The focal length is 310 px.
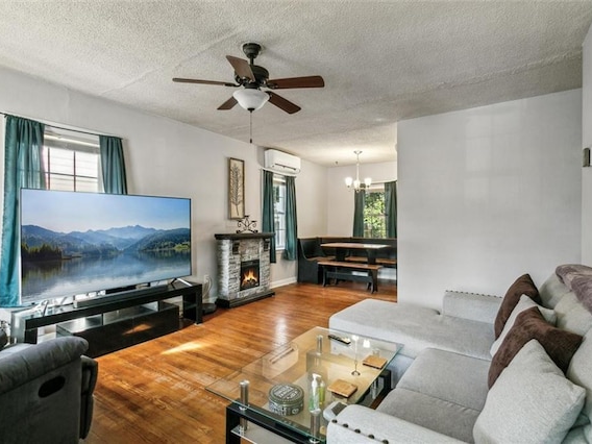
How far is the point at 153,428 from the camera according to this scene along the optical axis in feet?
6.30

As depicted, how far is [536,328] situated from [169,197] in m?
3.75

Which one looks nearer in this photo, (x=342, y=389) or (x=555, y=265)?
(x=342, y=389)

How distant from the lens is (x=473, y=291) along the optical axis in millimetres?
3879

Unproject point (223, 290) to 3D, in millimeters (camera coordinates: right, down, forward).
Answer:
(-1133, 1062, 4739)

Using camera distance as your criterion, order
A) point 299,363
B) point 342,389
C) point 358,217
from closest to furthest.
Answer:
point 342,389 → point 299,363 → point 358,217

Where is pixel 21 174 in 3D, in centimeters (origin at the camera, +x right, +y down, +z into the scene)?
(-261, -45, 284)

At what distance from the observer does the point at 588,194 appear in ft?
7.70

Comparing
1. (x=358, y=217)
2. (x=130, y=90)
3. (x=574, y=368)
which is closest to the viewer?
(x=574, y=368)

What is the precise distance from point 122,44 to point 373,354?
3.07 metres

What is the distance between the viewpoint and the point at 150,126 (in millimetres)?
3996

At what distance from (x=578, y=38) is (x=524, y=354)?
2.57m

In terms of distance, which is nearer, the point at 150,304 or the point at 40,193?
the point at 40,193

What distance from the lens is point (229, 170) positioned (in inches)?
203

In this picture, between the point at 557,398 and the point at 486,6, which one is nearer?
the point at 557,398

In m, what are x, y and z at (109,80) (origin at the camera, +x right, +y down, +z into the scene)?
(-1.87, -1.42, 3.02)

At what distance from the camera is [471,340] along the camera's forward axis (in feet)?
7.39

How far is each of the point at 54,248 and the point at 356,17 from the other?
3204 mm

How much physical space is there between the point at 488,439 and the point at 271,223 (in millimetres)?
5195

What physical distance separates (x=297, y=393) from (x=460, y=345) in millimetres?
1256

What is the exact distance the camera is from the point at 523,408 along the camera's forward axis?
3.26ft

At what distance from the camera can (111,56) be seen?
2582 mm

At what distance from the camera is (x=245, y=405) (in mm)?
1626
